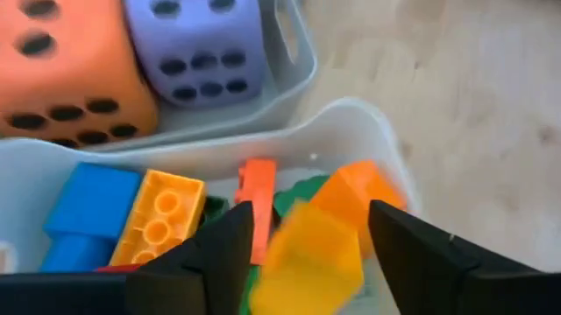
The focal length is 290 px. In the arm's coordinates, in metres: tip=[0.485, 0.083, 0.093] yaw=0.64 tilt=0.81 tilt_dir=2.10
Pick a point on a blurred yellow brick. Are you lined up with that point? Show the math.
Blurred yellow brick: pixel (308, 262)
Spot straight below the gripper: (300, 222)
Gap right in the picture ≈ 0.005 m
Gap up in the picture ≈ -0.017 m
Picture right, in the arm's axes = (cos(yaw), sin(yaw)) = (cos(0.64), sin(0.64)) = (0.802, 0.597)
Picture up, in the arm's axes = (-sin(yaw), cos(yaw)) = (-0.597, 0.802)
Move = gap right × picture right + gap up × picture up = 0.005 × (0.802, 0.597) + (-0.017) × (-0.597, 0.802) = (0.014, -0.011) m
New position = tip + move = (0.485, 0.083) + (0.014, -0.011) = (0.499, 0.072) m
Length of the move = √(0.014² + (-0.011)²) = 0.018 m
Lined up (within 0.02 m)? 0.018 < 0.02, so yes
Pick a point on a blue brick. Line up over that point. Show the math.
Blue brick: pixel (92, 210)
Spot straight below the gripper: (300, 222)
Gap right in the picture ≈ -0.100 m
Gap up in the picture ≈ 0.007 m
Picture right, in the arm's axes = (cos(yaw), sin(yaw)) = (cos(0.64), sin(0.64)) = (0.802, 0.597)
Picture up, in the arm's axes = (-sin(yaw), cos(yaw)) = (-0.597, 0.802)
Move = gap right × picture right + gap up × picture up = -0.100 × (0.802, 0.597) + 0.007 × (-0.597, 0.802) = (-0.084, -0.054) m
New position = tip + move = (0.485, 0.083) + (-0.084, -0.054) = (0.401, 0.029) m
Length of the move = √((-0.084)² + (-0.054)²) = 0.100 m
Already lined up (within 0.02 m)? 0.100 ≥ 0.02, so no
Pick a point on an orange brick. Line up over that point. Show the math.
Orange brick: pixel (160, 216)
Spot straight below the gripper: (300, 222)
Gap right in the picture ≈ -0.070 m
Gap up in the picture ≈ 0.008 m
Picture right, in the arm's axes = (cos(yaw), sin(yaw)) = (cos(0.64), sin(0.64)) = (0.802, 0.597)
Picture up, in the arm's axes = (-sin(yaw), cos(yaw)) = (-0.597, 0.802)
Move = gap right × picture right + gap up × picture up = -0.070 × (0.802, 0.597) + 0.008 × (-0.597, 0.802) = (-0.061, -0.035) m
New position = tip + move = (0.485, 0.083) + (-0.061, -0.035) = (0.424, 0.048) m
Length of the move = √((-0.061)² + (-0.035)²) = 0.070 m
Already lined up (within 0.02 m)? 0.070 ≥ 0.02, so no
